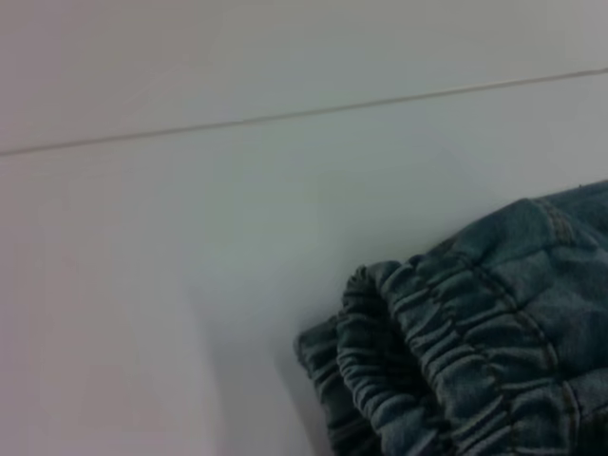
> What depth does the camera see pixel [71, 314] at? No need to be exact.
Pixel [71, 314] sits about 240 mm away.
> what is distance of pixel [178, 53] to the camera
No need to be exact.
Close to 371 mm.
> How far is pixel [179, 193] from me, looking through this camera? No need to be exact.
Roughly 291 mm from the viewpoint.
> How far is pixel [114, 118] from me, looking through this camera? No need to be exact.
The camera is 325 mm from pixel [114, 118].
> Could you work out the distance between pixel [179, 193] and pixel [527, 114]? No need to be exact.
They're about 219 mm apart.
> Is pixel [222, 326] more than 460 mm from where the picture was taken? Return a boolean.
False
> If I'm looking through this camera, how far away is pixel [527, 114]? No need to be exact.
About 360 mm from the camera.
